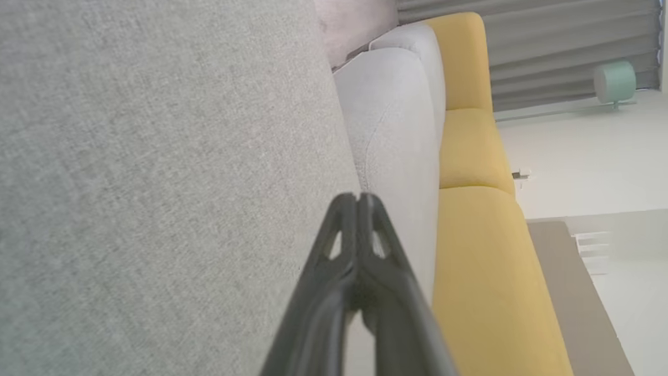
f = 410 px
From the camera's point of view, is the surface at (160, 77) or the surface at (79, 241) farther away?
the surface at (160, 77)
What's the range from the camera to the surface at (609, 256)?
184.5 centimetres
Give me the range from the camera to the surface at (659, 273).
175.1 centimetres
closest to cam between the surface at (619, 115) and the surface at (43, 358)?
the surface at (43, 358)
